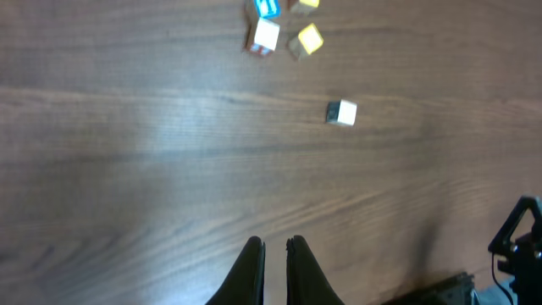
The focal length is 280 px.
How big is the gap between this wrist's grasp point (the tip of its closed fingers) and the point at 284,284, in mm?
348

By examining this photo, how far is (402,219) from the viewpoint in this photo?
0.501m

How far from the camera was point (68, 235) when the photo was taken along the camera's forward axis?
0.954ft

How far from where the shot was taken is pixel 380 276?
485 mm

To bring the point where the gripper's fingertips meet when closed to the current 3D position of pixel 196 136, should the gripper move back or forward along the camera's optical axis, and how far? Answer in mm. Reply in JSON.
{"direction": "forward", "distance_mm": 247}

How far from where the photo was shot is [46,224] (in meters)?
0.282

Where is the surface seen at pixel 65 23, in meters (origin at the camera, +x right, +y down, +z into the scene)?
(-0.213, -0.134, 0.281)

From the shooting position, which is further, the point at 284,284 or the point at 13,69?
the point at 284,284

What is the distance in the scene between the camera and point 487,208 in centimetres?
61.1

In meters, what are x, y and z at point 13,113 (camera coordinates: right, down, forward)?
(-0.253, -0.038, 0.268)

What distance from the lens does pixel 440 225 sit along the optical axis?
54.7 centimetres

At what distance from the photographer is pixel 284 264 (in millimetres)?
403

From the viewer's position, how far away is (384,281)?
489 millimetres

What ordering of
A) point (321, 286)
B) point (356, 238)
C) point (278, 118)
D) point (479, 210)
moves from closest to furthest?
point (321, 286) < point (278, 118) < point (356, 238) < point (479, 210)

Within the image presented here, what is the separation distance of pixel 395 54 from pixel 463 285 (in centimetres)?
48.0

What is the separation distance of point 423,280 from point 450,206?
0.158 metres

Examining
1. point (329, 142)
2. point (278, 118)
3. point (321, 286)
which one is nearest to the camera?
point (321, 286)

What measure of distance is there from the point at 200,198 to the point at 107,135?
0.128 meters

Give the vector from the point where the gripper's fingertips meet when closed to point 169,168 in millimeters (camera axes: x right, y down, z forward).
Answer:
(-122, -16, 235)

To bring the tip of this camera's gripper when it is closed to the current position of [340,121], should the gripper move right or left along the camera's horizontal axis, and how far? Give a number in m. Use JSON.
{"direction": "right", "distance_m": 0.100}

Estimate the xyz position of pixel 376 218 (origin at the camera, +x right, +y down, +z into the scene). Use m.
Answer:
(0.181, 0.112, 0.474)

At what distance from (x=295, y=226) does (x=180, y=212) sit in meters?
0.166

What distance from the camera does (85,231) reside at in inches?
11.71

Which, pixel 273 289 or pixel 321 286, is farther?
pixel 273 289

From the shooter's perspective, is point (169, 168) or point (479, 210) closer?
point (169, 168)

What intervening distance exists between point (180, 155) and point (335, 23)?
30.3 cm

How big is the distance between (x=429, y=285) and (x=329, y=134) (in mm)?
386
